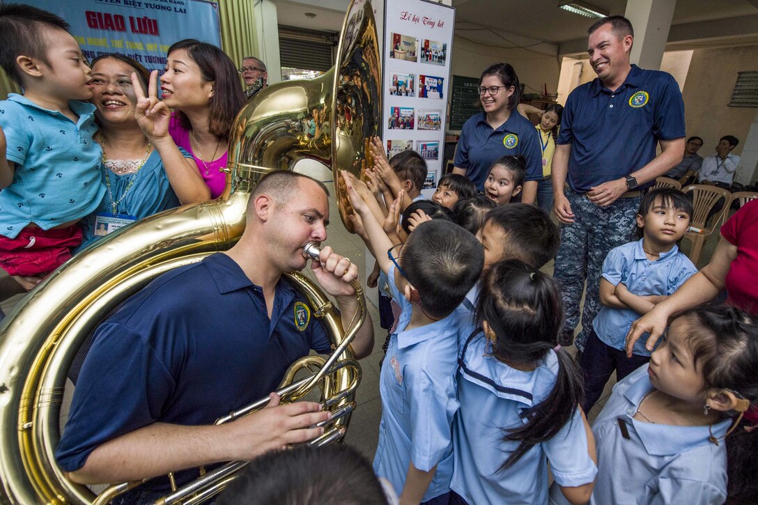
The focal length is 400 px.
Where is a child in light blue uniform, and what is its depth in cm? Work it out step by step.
Position in the image: (420, 351)
Edges: (399, 194), (418, 501)
Apparent size = √((418 − 399)² + (501 − 194)²) = 308 px
Real size ≈ 70.6 cm
Distance from the camera = focal length × real size ÷ apparent size = 400 × 70.6 ÷ 308 = 91.7 cm
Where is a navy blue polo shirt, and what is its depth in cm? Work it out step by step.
Position in the image: (185, 356)
Edges: (55, 453), (301, 297)
Apparent size = √((301 − 55)² + (453 − 297)²) = 291 px
Real size ≈ 60.5 cm
Distance from the camera = focal length × real size ÷ apparent size = 400 × 60.5 ÷ 291 = 83.2 cm
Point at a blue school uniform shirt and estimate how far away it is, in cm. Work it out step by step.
Position in the image: (416, 399)
Edges: (394, 267), (423, 499)
Apparent size = √((423 − 394)² + (499 − 267)²) = 234 px
Real size ≈ 53.8 cm
Distance from the camera = focal length × real size ÷ apparent size = 400 × 53.8 ÷ 234 = 92.0 cm
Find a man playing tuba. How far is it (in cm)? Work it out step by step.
Position in the image: (210, 353)
Edges: (89, 483), (328, 205)
Apparent size = √((328 − 89)² + (483 − 205)²) = 367 px
Real size ≈ 76.4 cm
Distance from the camera = focal length × real size ÷ apparent size = 400 × 76.4 ÷ 367 = 83.3 cm
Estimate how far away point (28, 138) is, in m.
1.020
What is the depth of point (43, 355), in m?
0.832
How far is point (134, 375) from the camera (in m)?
0.738
